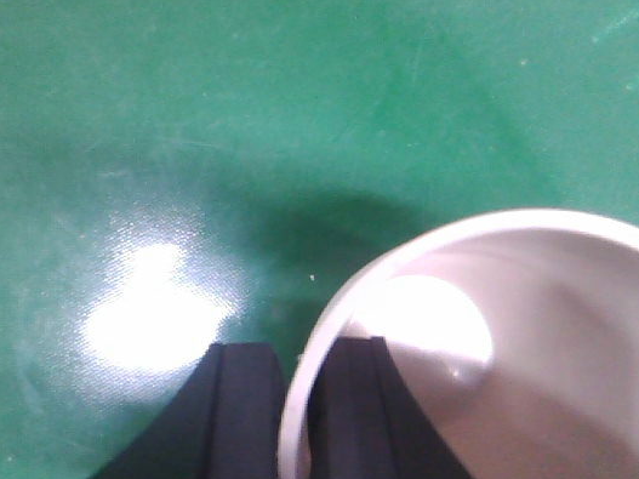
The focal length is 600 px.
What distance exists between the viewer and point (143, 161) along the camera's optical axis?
0.195 m

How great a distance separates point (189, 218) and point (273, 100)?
0.159 ft

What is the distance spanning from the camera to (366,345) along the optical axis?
110mm

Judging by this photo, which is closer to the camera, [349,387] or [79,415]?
[349,387]

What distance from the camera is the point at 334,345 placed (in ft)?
0.358

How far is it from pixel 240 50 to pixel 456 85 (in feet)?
0.240

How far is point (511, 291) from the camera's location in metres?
0.150

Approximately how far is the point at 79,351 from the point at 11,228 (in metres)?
0.045

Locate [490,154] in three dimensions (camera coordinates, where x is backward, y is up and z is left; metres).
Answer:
(-0.203, 0.028, -0.057)

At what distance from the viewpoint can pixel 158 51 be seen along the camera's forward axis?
7.75 inches

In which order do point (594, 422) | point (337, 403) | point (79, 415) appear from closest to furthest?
point (337, 403), point (594, 422), point (79, 415)

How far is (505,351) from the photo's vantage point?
16.4 cm

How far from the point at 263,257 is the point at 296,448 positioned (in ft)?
0.357

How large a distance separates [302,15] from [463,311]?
4.34 inches

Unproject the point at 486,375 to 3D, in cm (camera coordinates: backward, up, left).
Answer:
(-17.1, -3.8, -4.7)

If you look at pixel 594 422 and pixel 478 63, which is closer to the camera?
pixel 594 422

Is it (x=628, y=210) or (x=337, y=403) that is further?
(x=628, y=210)

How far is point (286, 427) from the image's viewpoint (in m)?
0.092

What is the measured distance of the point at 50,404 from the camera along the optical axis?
0.620 ft

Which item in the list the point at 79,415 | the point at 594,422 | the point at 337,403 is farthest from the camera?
the point at 79,415

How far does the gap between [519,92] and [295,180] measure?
8.1cm

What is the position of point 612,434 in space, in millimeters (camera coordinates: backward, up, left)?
(-130, -41, -61)

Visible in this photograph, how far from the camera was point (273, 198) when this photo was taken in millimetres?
197
